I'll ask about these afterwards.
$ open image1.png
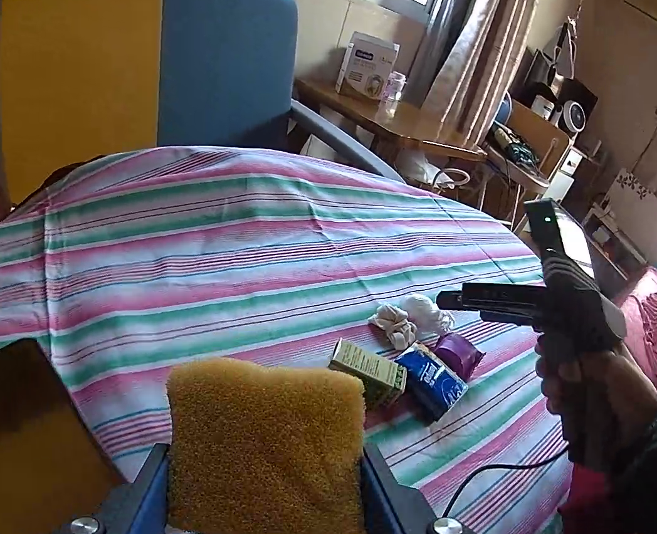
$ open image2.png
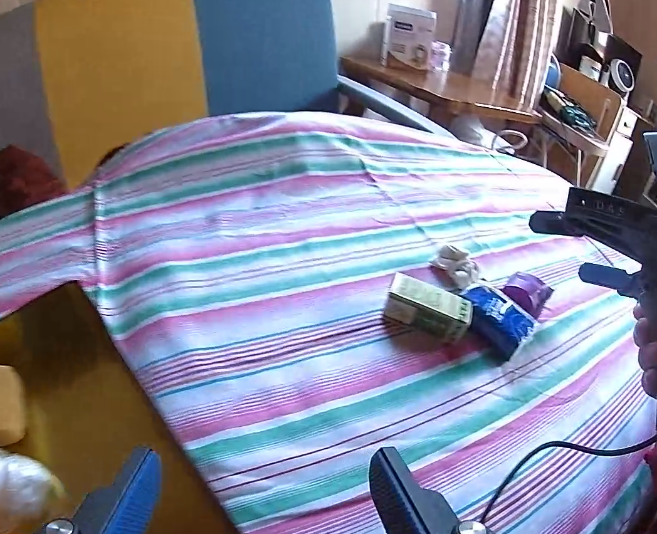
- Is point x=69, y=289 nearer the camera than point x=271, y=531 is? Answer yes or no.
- no
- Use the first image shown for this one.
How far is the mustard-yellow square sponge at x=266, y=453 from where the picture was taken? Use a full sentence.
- The distance between the camera and the mustard-yellow square sponge at x=266, y=453 comes out to 9.5 cm.
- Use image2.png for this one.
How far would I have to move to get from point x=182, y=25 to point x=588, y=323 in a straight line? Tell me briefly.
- distance from point x=182, y=25 to point x=588, y=323 is roughly 97.9 cm
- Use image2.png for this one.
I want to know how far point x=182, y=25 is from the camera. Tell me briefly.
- Point x=182, y=25 lies at roughly 75.7 cm from the camera.
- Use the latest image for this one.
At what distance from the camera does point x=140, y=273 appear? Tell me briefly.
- Along the camera's viewing axis, point x=140, y=273 is 33.2 cm out.
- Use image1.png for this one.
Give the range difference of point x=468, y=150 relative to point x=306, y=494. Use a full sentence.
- The additional distance from the camera to point x=468, y=150, beyond point x=306, y=494, is 115.9 cm.
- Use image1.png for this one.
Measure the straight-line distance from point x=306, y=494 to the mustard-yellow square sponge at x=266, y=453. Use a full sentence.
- Point x=306, y=494 and the mustard-yellow square sponge at x=266, y=453 are 1.7 cm apart.
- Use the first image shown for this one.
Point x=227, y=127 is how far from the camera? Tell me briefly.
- The picture puts point x=227, y=127 at a depth of 95.3 cm.
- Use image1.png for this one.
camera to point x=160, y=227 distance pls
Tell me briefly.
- The range from the camera to point x=160, y=227 is 43.0 cm.
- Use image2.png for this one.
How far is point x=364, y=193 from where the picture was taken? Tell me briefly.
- Measured from the camera, point x=364, y=193 is 49.8 cm away.
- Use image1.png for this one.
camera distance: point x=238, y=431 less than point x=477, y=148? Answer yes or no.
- yes
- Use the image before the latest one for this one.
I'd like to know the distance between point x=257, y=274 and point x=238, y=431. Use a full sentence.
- The vector from point x=257, y=274 to point x=238, y=431 has a length of 34.1 cm.
